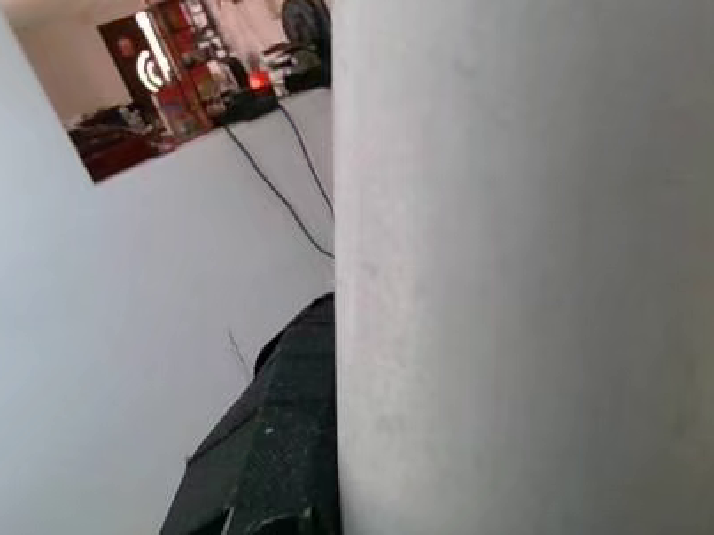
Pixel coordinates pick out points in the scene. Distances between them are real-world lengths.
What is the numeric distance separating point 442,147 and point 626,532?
3.3 centimetres

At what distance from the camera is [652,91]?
0.165 feet

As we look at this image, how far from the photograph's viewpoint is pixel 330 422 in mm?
68

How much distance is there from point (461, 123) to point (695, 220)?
19 millimetres

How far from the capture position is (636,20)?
0.163 ft

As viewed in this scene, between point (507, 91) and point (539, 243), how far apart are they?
0.038 ft

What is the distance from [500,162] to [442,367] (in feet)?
0.054

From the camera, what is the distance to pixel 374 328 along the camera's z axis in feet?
0.196

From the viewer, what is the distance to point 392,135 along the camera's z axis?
0.056 metres

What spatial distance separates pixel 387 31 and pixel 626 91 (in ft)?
0.062

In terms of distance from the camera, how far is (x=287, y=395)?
0.073m

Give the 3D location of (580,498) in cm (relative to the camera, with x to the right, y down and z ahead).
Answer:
(1.7, 1.8, 5.5)

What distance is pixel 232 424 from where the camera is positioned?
0.073 metres

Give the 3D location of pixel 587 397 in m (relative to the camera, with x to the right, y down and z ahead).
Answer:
(0.017, 0.010, 0.053)

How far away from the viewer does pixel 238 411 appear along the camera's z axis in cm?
7.5

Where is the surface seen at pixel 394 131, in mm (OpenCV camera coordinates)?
(3, -11, 56)

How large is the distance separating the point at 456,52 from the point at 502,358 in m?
0.023

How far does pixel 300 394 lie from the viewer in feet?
0.237
